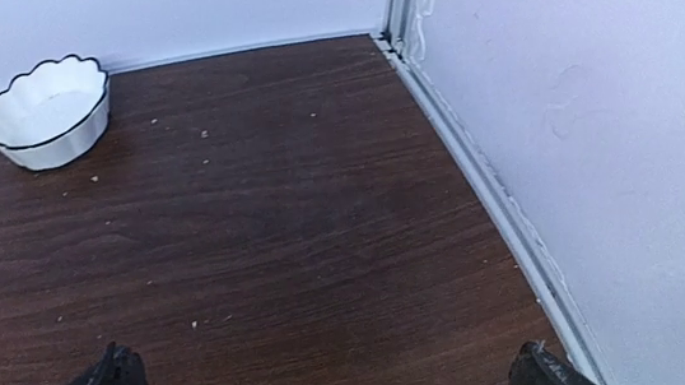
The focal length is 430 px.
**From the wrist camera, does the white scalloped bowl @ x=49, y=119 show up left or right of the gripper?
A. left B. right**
A

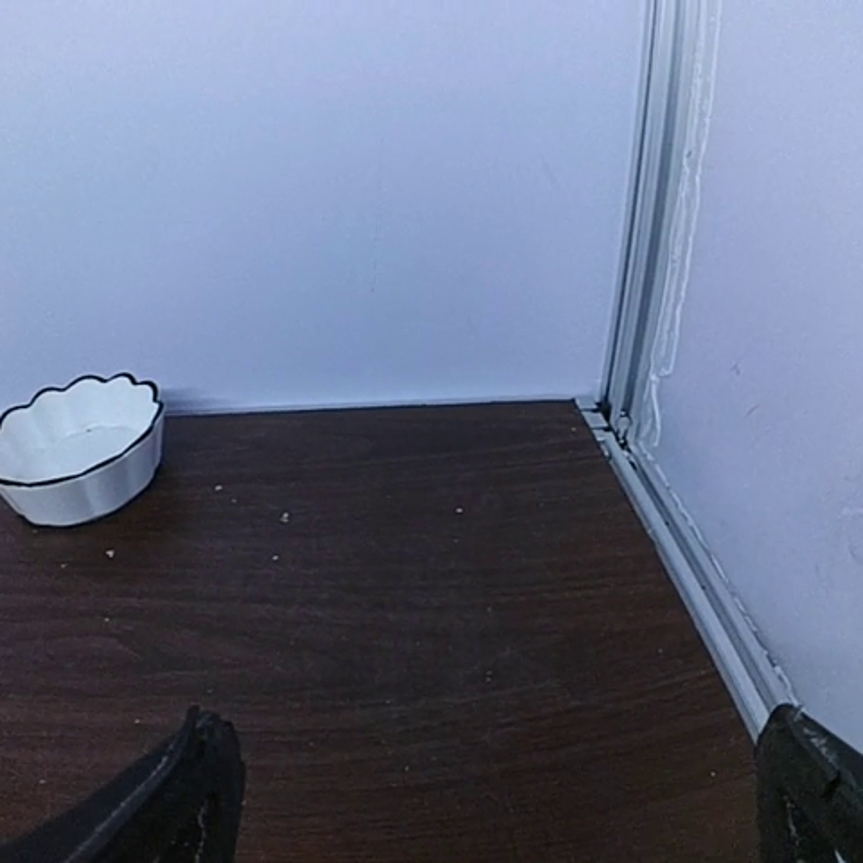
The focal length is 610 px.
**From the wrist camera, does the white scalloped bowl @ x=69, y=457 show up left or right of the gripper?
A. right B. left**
B

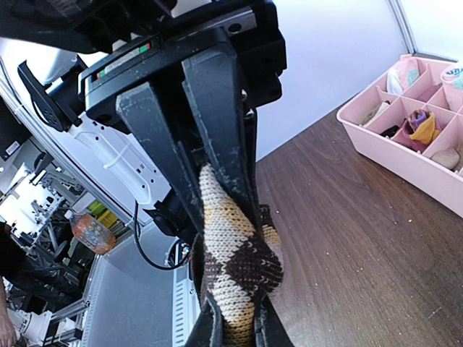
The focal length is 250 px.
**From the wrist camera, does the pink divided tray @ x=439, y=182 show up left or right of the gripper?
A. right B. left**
A

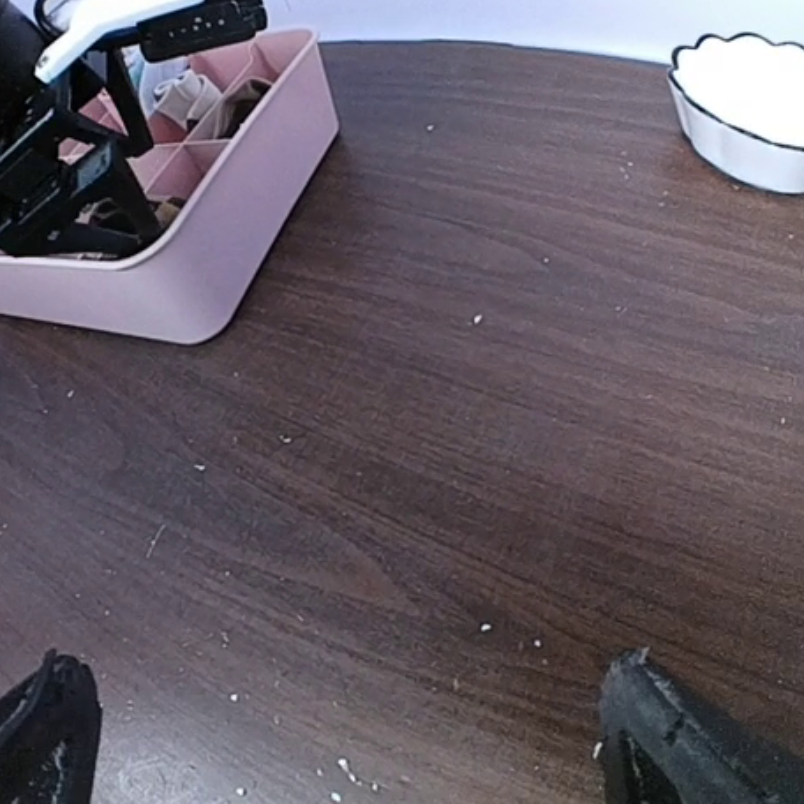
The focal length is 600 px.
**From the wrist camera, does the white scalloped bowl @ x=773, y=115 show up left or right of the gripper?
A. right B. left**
A

